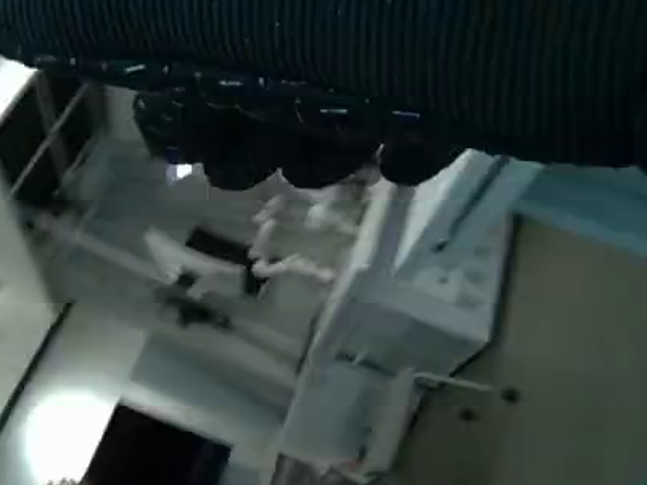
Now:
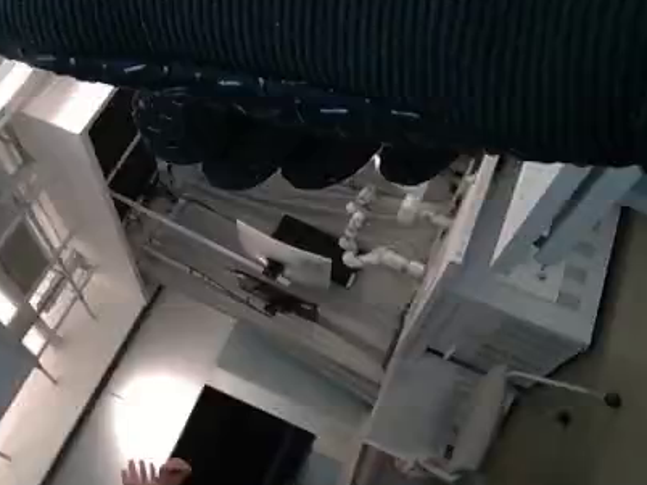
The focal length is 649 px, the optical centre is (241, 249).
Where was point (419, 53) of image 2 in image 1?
on the gripper
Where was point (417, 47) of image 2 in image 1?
on the gripper
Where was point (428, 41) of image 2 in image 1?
on the gripper
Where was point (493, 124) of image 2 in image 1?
on the gripper
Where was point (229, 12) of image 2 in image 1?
on the gripper
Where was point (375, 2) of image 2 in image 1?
on the gripper
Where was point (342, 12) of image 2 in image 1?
on the gripper
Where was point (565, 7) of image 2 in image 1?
on the gripper
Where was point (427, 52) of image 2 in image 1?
on the gripper
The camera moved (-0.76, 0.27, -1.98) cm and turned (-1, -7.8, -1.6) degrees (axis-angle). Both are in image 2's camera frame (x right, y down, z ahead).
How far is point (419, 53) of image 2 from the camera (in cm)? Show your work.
Same point in image 1: it moves with the camera, so can't triangulate
Depth ≈ 6.7 cm
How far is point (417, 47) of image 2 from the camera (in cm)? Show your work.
Same point in image 1: it moves with the camera, so can't triangulate
Depth ≈ 6.6 cm
